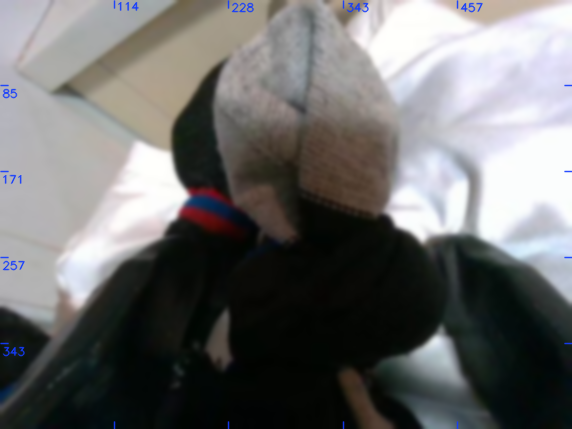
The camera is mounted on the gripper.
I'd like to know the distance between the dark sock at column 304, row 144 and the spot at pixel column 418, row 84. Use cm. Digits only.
9.4
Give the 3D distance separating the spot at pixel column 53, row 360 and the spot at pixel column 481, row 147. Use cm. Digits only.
11.5
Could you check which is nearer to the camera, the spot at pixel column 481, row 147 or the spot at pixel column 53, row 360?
spot at pixel column 53, row 360
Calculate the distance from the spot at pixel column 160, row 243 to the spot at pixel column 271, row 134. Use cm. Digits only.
4.0
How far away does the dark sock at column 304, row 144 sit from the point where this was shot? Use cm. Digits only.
6.9
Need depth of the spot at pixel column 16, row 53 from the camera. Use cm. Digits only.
30.4
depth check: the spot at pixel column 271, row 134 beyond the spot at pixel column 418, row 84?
no
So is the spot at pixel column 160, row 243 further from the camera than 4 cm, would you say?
yes
